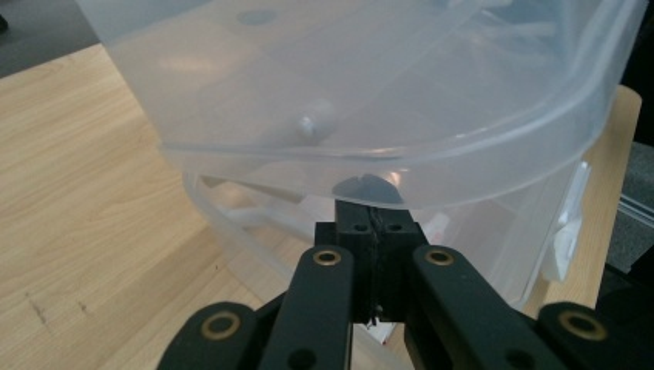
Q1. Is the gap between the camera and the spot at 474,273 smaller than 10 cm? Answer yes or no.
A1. yes

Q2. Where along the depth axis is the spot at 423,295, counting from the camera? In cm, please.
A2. It's roughly 6.6 cm from the lens.

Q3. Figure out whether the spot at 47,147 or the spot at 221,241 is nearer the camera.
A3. The closer one is the spot at 221,241.

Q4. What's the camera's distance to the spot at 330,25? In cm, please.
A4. It's about 30.7 cm away.

